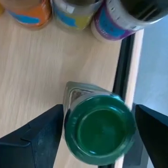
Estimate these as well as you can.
the green-lidded jar near column 98, row 129 fingertip range (cm) = 2.3
